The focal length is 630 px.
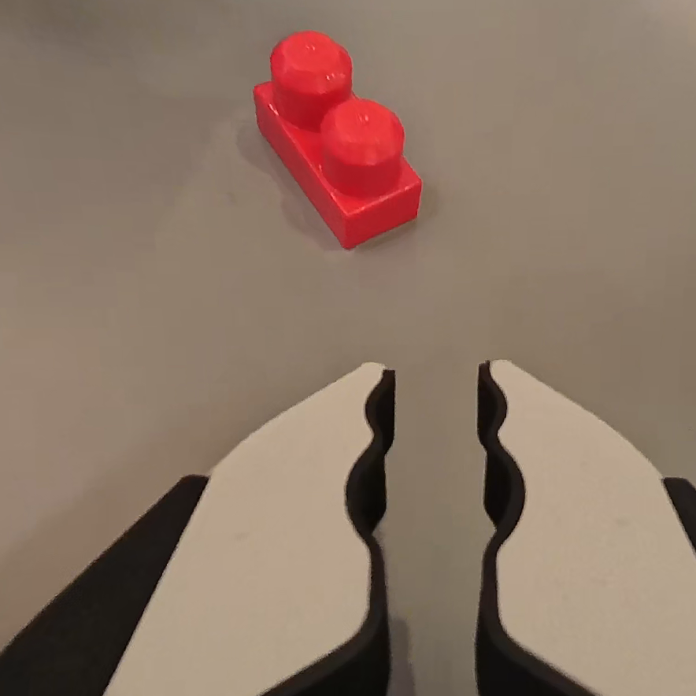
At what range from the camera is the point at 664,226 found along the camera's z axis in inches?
9.62

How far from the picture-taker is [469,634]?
0.581 ft

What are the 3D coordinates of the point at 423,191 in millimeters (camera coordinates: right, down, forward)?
(32, -58, 249)

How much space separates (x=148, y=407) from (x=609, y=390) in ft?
0.504

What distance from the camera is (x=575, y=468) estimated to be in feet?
0.297

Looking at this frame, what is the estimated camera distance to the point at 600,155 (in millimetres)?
259

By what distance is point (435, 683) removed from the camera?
6.74 inches

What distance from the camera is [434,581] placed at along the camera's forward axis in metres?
0.184

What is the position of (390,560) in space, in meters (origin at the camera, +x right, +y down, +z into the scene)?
(0.015, 0.066, 0.187)

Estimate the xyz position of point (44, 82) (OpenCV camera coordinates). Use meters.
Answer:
(-0.107, -0.095, 0.266)

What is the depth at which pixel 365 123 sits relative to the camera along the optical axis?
0.211 meters

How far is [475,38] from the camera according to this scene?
0.938ft

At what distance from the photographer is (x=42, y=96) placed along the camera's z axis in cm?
26.3
